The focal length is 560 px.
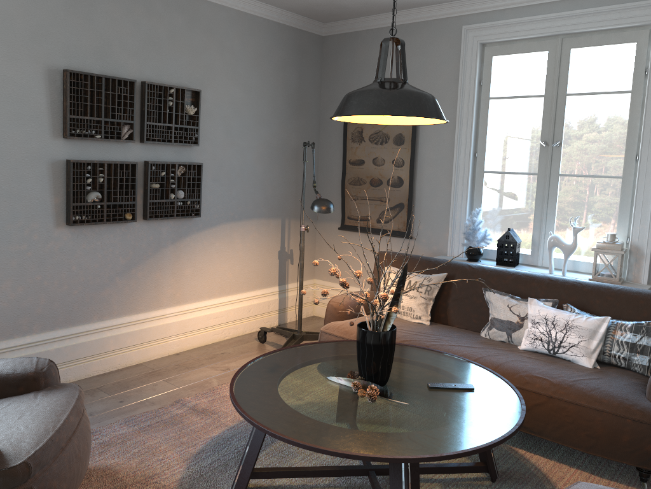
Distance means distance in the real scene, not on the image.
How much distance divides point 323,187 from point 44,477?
12.4ft

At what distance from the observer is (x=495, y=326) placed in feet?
11.4

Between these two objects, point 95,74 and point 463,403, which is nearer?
point 463,403

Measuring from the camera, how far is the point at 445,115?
451cm

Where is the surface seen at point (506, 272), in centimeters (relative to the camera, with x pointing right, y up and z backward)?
(119, -21, -370)

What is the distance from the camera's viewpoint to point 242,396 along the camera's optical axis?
2.38 m

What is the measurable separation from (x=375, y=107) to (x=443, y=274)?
1941 mm

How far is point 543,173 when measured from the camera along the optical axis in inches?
161

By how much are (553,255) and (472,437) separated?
220 centimetres

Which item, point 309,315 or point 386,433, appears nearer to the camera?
point 386,433

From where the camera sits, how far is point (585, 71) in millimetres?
3868

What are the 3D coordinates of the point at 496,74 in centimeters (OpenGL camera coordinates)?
(130, 125, -427)

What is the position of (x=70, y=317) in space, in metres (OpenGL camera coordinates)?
(-1.66, -0.50, -3.68)

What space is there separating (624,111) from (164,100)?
3.13m

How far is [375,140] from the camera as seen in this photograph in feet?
16.1

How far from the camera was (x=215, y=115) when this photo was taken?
173 inches

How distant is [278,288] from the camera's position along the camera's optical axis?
514 cm

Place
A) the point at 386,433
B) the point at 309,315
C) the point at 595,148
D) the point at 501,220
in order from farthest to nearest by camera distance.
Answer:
1. the point at 309,315
2. the point at 501,220
3. the point at 595,148
4. the point at 386,433

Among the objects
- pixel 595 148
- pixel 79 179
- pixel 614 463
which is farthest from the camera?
pixel 595 148

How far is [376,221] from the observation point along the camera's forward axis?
4.98m

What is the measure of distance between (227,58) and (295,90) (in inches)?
32.0

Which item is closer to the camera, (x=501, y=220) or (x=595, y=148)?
(x=595, y=148)

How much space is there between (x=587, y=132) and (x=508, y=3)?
3.62 ft
